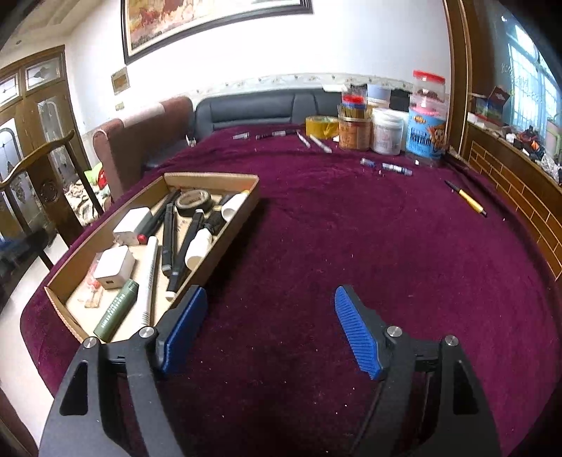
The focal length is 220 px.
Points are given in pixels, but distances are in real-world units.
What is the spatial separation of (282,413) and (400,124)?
0.553 metres

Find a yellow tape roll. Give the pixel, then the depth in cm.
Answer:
(321, 126), 53.5 cm

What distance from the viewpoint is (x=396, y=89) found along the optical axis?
1.138m

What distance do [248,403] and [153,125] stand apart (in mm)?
1613

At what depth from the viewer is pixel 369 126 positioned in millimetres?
427

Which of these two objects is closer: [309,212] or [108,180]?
[309,212]

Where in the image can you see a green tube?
(116, 311)

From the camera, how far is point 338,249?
0.761 feet

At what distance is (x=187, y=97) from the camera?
1550 mm

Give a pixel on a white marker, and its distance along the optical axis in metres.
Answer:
(148,278), 0.201 metres

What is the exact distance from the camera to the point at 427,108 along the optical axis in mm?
315

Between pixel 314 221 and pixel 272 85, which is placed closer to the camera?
pixel 314 221

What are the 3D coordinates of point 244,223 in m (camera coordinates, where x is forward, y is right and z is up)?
(0.284, -0.032, 0.010)

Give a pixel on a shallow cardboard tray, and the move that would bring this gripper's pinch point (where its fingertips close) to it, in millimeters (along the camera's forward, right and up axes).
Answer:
(211, 181), offset (203, -94, 115)

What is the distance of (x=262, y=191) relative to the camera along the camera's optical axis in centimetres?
34.6

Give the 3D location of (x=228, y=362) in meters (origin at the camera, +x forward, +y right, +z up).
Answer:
(0.146, -0.032, -0.103)

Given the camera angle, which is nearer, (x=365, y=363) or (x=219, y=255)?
(x=365, y=363)

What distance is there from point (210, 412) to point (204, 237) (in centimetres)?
17.9

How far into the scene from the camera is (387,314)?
0.162 meters

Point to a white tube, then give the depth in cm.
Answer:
(198, 248), 21.4 cm

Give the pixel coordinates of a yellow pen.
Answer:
(467, 199)

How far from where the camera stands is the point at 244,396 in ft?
0.407

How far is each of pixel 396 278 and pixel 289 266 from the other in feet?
0.372
